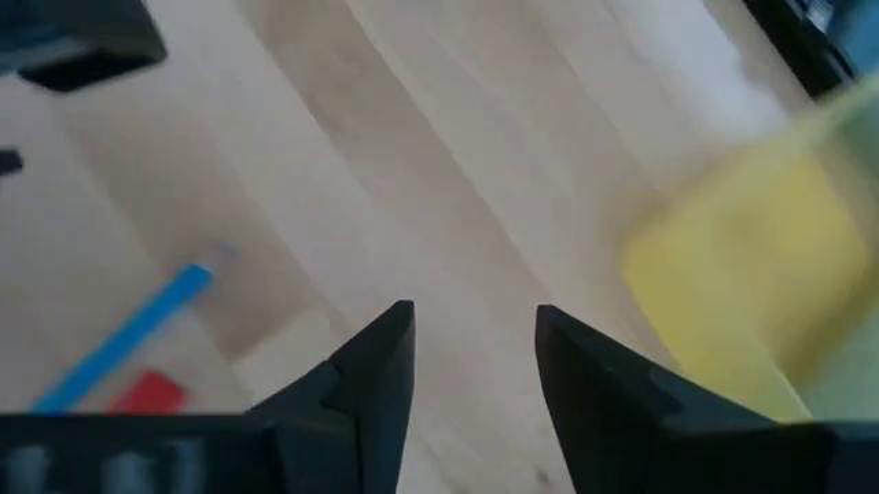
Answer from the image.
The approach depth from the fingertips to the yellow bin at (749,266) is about 14 centimetres.
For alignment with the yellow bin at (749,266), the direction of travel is right.
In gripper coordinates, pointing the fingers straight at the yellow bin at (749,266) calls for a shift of 17 centimetres to the right and 5 centimetres down.
